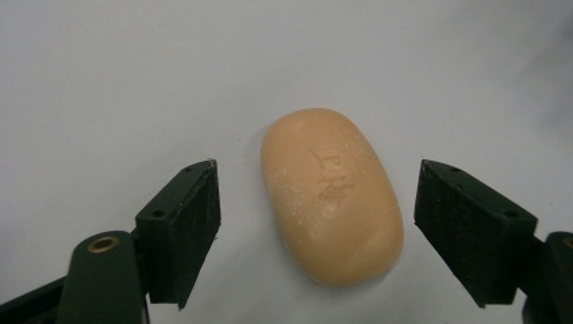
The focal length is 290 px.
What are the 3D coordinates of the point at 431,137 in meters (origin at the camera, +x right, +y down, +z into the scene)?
(0.087, -0.015, 0.175)

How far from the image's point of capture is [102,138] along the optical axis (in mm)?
176

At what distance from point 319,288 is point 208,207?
0.076 meters

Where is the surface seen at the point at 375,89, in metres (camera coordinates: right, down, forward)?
(0.058, -0.048, 0.192)

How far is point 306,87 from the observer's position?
0.194 m

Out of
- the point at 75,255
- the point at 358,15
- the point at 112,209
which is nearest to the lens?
the point at 75,255

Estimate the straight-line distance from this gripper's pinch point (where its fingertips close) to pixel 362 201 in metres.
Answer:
0.031

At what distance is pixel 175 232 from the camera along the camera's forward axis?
6.7 centimetres

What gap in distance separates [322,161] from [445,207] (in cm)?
6.3

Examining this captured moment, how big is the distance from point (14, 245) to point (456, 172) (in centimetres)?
20.0

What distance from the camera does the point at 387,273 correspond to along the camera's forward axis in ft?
0.453

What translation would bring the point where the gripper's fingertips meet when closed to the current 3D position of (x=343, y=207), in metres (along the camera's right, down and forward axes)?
(0.015, 0.012, 0.014)

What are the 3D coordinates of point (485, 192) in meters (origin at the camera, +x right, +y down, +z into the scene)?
(0.052, 0.008, 0.075)

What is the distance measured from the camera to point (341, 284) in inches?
4.91

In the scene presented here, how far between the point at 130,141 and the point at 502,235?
0.596 feet

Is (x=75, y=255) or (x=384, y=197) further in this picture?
(x=384, y=197)

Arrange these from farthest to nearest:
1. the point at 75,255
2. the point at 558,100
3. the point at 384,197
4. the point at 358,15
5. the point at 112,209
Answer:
the point at 358,15, the point at 558,100, the point at 112,209, the point at 384,197, the point at 75,255

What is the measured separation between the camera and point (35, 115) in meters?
0.185

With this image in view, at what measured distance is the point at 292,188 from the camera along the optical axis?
0.134m

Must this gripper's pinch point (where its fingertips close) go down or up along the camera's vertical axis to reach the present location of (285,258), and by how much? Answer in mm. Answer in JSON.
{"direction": "down", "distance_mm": 39}

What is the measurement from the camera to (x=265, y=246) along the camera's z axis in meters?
0.145

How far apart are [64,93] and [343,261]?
20.5 cm

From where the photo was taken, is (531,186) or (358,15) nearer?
(531,186)

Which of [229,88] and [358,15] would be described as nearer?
[229,88]

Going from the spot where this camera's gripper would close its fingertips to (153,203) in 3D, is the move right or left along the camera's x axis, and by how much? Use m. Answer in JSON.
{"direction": "left", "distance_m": 0.042}

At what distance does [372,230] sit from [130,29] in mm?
227

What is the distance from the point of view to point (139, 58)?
208 millimetres
